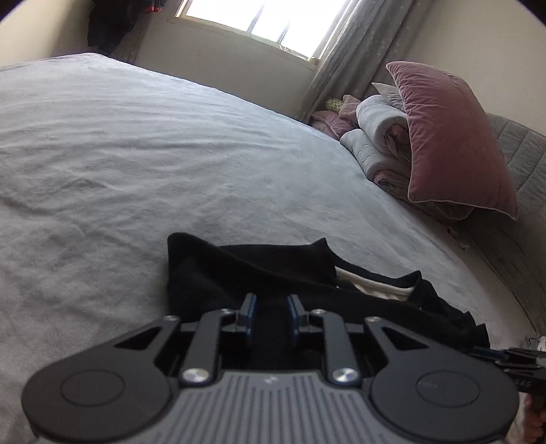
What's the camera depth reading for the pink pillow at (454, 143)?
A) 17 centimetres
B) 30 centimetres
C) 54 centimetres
C)
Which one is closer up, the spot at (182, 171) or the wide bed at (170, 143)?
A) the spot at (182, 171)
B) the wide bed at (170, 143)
A)
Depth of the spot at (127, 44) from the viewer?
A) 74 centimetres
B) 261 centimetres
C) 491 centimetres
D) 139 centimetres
D)
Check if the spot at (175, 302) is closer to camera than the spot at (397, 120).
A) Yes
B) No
A)
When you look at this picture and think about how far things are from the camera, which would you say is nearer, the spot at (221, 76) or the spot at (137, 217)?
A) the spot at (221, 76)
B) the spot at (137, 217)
B)
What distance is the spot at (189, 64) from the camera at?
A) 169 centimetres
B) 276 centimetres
A)
